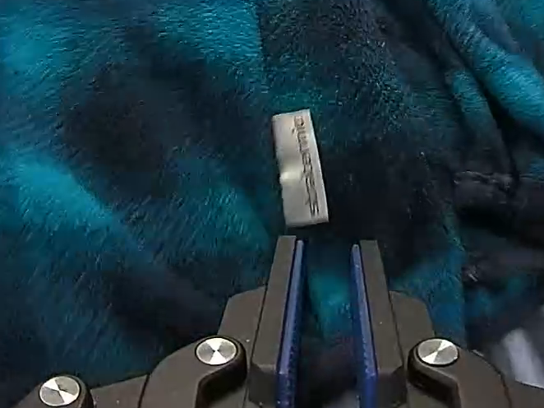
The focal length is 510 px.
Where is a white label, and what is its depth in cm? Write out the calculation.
Position in the image: (300, 168)
Edge pixels: (289, 112), (308, 227)
Span in the image = √((308 - 289)² + (227 - 112)²) = 117 px
True span ≈ 3.2 cm
Distance from the camera = focal length × true span / span in the image = 510 × 3.2 / 117 = 13.9 cm
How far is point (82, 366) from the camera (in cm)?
9.8
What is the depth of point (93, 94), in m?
0.125
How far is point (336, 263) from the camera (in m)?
0.135
